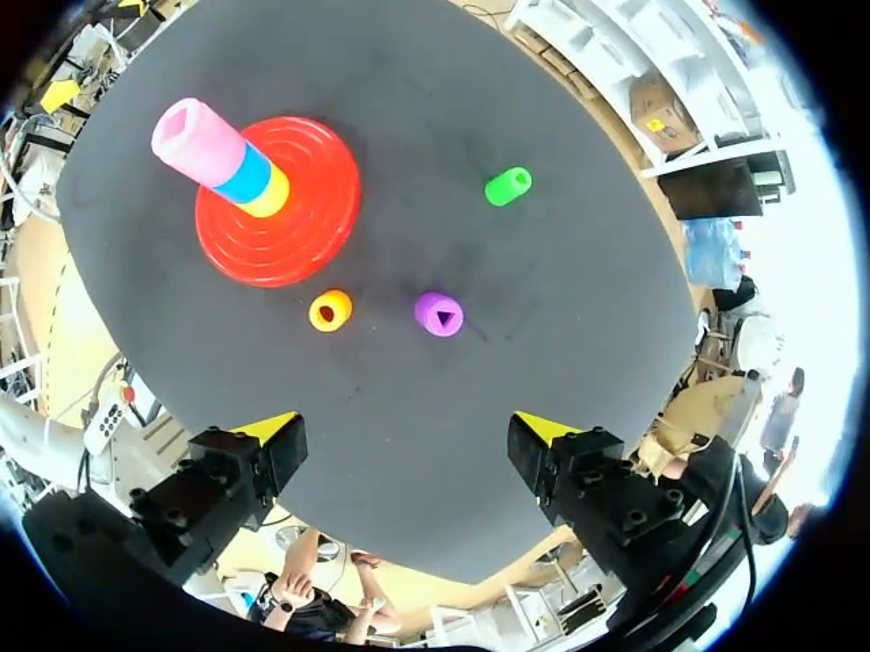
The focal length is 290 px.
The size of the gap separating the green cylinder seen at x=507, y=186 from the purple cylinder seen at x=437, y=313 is 10.9cm.
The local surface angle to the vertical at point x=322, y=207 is 86 deg.
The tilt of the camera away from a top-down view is 15 deg.
